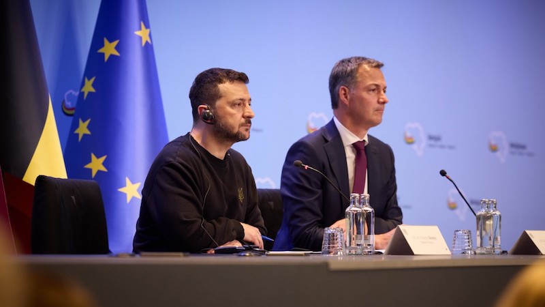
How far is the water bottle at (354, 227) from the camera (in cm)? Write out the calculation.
Opposite edges: (354, 193), (354, 254)
True size ~ 23.9 cm
Size in pixels = 254 - 193 = 61 px
Focal length ~ 1420 px
Depth = focal length * true size / size in pixels = 1420 * 23.9 / 61 = 556.4 cm
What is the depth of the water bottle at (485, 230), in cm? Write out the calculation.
Opposite edges: (484, 199), (484, 254)
True size ~ 23.7 cm
Size in pixels = 254 - 199 = 55 px
Depth = focal length * true size / size in pixels = 1420 * 23.7 / 55 = 611.9 cm
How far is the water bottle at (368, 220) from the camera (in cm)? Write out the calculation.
Opposite edges: (366, 193), (370, 254)
True size ~ 23.9 cm
Size in pixels = sqrt((370 - 366)**2 + (254 - 193)**2) = 61 px
Depth = focal length * true size / size in pixels = 1420 * 23.9 / 61 = 556.4 cm
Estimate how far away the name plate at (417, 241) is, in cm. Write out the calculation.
Opposite edges: (384, 252), (451, 252)
True size ~ 24.4 cm
Size in pixels = 451 - 384 = 67 px
Depth = focal length * true size / size in pixels = 1420 * 24.4 / 67 = 517.1 cm
